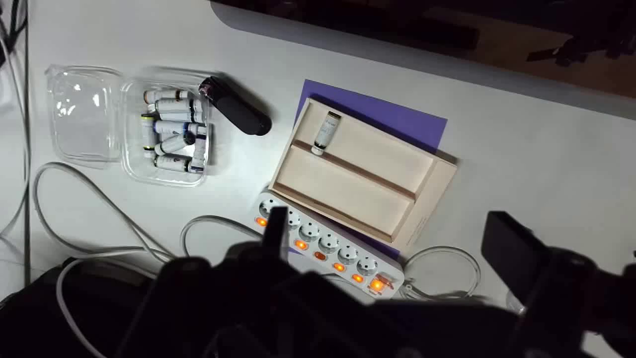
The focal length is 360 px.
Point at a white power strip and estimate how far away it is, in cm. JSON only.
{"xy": [345, 257], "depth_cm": 68.4}
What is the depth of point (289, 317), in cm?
9.5
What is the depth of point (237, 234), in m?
0.721
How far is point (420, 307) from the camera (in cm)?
9.6
